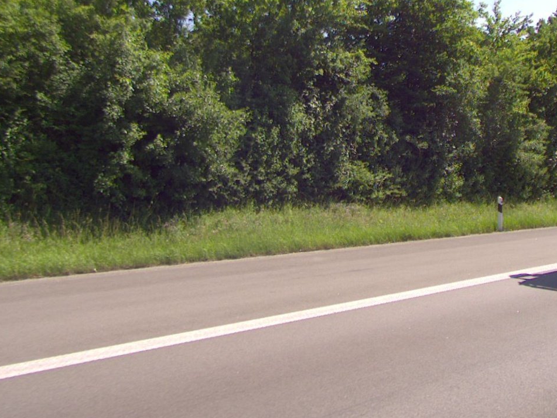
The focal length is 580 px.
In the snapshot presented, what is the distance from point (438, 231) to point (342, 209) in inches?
123

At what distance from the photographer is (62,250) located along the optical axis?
10.1 meters

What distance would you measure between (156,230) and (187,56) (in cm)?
507

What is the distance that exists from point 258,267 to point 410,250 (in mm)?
3825

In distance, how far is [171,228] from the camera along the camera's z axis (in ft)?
43.8

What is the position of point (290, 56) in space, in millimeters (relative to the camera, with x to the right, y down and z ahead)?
(386, -4416, 17338)

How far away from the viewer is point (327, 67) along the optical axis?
19.3 m

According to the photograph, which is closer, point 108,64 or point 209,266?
point 209,266

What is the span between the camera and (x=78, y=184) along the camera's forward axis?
13.6 meters

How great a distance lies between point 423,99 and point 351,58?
3.81m

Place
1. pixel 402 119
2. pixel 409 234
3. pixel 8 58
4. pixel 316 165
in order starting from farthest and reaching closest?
pixel 402 119 > pixel 316 165 > pixel 409 234 > pixel 8 58

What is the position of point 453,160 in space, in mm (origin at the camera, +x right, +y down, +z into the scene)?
(6908, -1842, 22518)

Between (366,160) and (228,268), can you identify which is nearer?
(228,268)

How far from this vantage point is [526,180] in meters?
25.5

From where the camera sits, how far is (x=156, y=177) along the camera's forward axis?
14.4 m

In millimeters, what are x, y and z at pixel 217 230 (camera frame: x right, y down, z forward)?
(-1453, 482, 14139)

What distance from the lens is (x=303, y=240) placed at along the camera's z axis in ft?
41.9

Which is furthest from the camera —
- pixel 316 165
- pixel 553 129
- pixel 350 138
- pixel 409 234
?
pixel 553 129

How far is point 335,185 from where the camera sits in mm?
17869

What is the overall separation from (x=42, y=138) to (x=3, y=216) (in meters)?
1.98

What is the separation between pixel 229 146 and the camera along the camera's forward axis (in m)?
15.7

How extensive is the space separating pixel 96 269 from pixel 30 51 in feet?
19.9

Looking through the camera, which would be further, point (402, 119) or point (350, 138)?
point (402, 119)
